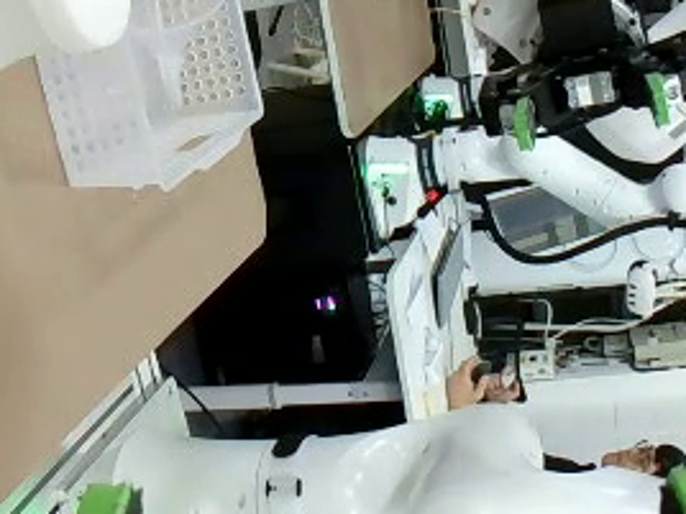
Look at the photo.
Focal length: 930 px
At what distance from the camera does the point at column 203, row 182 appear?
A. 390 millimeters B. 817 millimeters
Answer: B.
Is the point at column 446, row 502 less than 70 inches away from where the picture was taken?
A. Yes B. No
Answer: A.
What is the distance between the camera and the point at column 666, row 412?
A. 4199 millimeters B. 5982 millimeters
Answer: A.
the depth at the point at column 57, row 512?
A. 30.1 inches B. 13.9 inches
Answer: A.
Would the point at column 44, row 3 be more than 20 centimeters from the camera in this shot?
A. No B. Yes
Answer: B.
